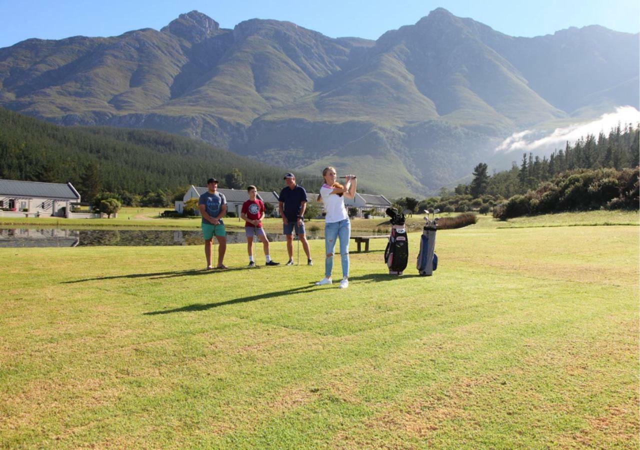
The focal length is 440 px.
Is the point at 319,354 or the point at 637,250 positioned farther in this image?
the point at 637,250

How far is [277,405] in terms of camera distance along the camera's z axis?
3.77 meters

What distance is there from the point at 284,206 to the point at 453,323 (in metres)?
6.71

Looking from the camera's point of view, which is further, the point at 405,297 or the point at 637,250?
the point at 637,250

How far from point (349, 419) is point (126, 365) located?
2449 millimetres

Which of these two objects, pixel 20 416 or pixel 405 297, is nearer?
pixel 20 416

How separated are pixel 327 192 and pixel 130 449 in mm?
6532

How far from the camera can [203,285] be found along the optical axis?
885 centimetres

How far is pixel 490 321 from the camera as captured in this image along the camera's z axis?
20.7ft

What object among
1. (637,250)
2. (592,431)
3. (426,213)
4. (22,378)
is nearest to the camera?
(592,431)

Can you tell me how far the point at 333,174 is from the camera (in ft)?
29.4

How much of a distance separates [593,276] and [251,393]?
30.8 ft

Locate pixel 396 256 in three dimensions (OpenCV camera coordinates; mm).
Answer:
(1846, 752, 10602)

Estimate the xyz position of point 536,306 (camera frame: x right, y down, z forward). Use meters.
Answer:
(3.54, 1.33, 7.22)

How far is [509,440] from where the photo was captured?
131 inches

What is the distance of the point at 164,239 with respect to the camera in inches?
1344

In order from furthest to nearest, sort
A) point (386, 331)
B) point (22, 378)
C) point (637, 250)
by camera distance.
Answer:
point (637, 250) → point (386, 331) → point (22, 378)

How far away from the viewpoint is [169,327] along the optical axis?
5.88 metres

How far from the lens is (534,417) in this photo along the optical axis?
3.63 m

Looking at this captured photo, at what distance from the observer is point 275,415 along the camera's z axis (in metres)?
3.61

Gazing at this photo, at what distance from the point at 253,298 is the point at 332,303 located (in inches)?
55.5

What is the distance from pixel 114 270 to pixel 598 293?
35.7ft

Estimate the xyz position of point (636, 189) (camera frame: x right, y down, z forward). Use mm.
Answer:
(23149, -2576, 32219)
